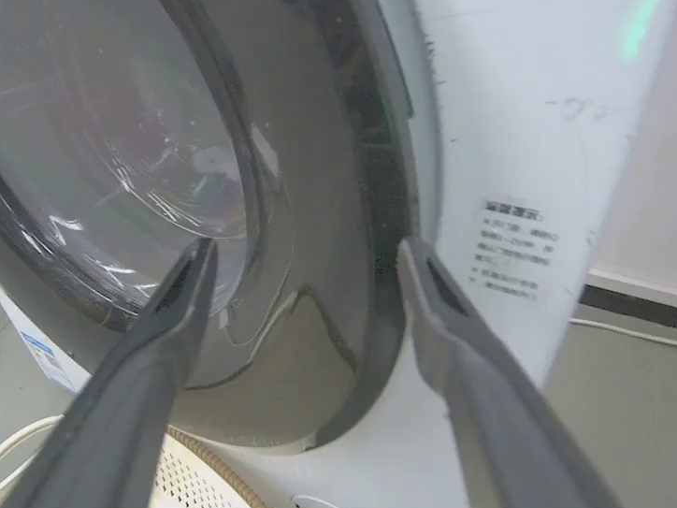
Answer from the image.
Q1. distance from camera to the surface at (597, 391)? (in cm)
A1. 69.7 cm or so.

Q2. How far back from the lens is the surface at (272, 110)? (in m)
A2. Approximately 0.153 m.

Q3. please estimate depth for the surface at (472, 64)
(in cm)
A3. It's about 16.3 cm away.

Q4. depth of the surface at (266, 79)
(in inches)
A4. 5.8 in from the camera.

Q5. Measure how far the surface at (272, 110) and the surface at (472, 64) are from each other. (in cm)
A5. The distance is about 7.3 cm.

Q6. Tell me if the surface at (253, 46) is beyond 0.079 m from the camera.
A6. Yes.

